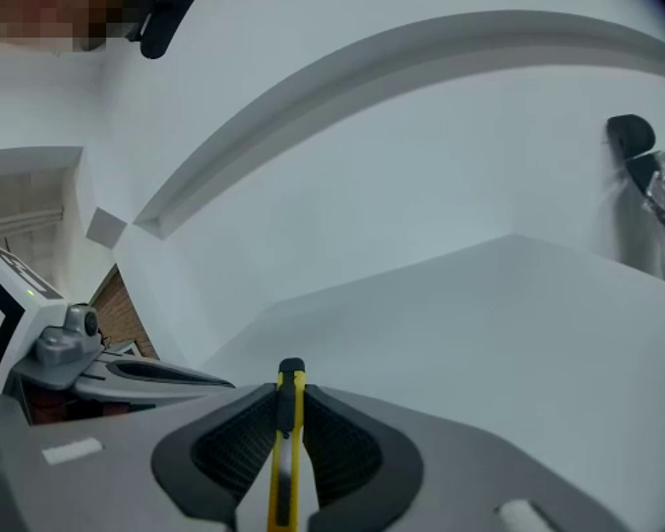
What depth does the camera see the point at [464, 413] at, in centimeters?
15.8 centimeters
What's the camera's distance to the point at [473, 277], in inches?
17.2 inches
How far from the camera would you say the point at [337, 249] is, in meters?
0.761 meters
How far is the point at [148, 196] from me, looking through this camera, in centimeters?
73.9 centimeters
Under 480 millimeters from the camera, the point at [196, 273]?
No
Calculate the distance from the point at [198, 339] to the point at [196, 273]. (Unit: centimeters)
41.3 centimeters
